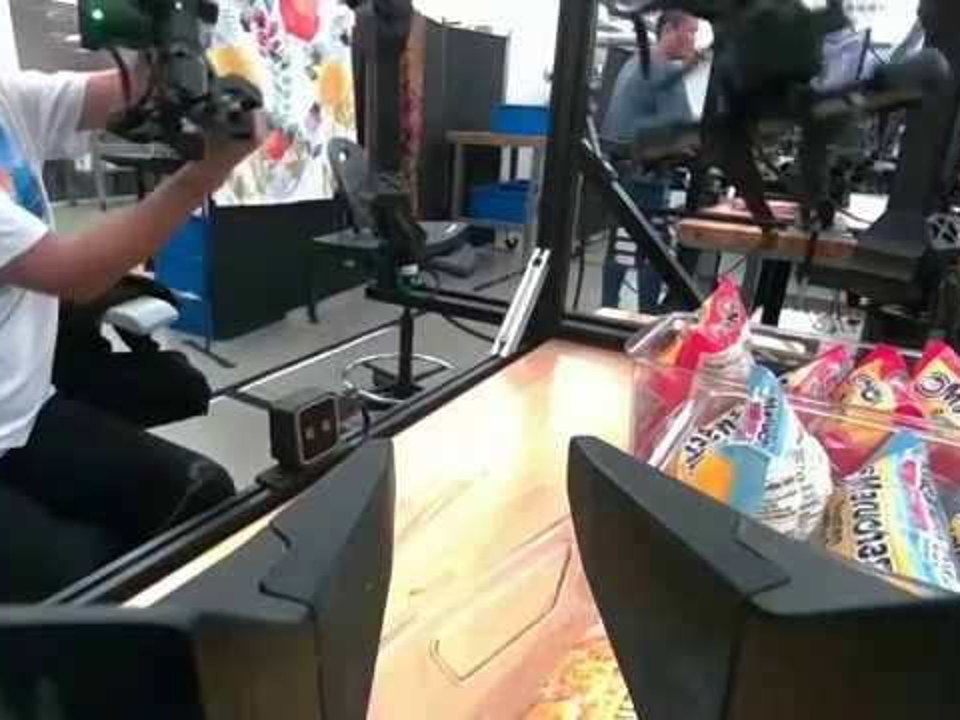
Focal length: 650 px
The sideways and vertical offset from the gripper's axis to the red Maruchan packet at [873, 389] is 28.3 centimetres to the right and 10.9 centimetres down.
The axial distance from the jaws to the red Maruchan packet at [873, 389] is 29.2 centimetres.
